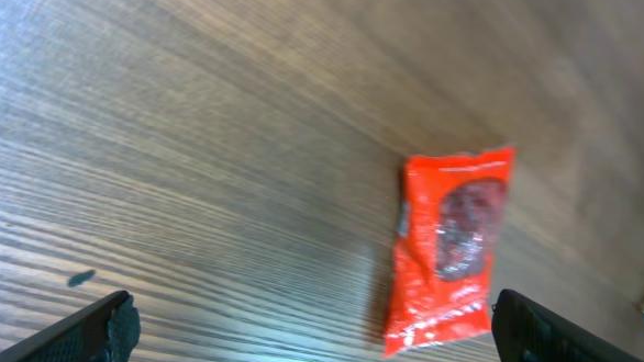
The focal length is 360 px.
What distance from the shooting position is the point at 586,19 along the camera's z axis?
321 millimetres

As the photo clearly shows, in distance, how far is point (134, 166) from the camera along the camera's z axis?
17.9 cm

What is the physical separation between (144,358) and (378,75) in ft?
0.73

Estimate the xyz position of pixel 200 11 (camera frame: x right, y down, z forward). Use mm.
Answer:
(-61, -85, 178)

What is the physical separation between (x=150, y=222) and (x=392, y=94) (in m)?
0.17

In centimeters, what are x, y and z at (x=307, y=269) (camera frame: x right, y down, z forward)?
(-1.0, 6.0, 24.0)

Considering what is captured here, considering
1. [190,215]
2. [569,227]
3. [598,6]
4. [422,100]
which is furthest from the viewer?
[569,227]

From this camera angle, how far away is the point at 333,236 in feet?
0.80

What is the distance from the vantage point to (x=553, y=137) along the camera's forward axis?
33.6cm

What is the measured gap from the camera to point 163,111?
0.588ft

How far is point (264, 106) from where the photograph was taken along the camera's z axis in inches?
7.98

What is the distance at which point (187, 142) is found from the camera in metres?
0.19

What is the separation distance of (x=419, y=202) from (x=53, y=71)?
0.23 metres

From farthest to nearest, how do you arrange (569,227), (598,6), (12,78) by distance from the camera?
(569,227), (598,6), (12,78)

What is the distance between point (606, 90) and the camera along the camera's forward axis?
0.36 m

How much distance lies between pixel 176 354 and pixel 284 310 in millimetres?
70

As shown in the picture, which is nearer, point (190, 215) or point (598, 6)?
point (190, 215)

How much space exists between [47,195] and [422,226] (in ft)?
0.75

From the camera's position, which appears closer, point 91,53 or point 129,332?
point 129,332

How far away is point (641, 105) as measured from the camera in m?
0.40

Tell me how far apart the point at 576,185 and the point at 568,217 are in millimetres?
35

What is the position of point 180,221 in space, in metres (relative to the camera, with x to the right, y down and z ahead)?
(-0.078, 0.022, 0.195)

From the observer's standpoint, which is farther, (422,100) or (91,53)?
(422,100)
